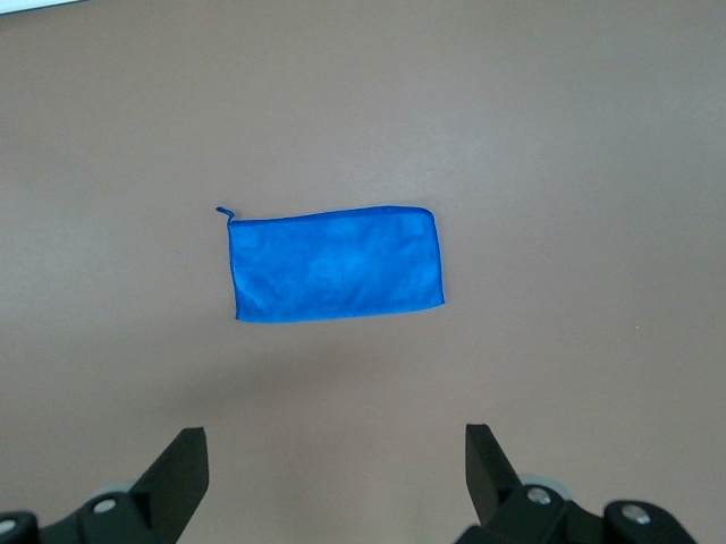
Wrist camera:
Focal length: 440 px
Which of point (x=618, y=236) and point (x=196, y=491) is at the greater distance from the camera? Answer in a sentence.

Comparing how far point (x=618, y=236) and point (x=196, y=491) are from the camera, the farther is point (x=618, y=236).

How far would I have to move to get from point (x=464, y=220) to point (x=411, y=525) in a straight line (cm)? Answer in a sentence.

Measured in 3D, the distance from point (x=464, y=220) to point (x=411, y=525) is 46.4 centimetres.

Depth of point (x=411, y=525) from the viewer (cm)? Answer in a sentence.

Relative to the camera, point (x=411, y=525) sits at a depth of 66.1 centimetres.

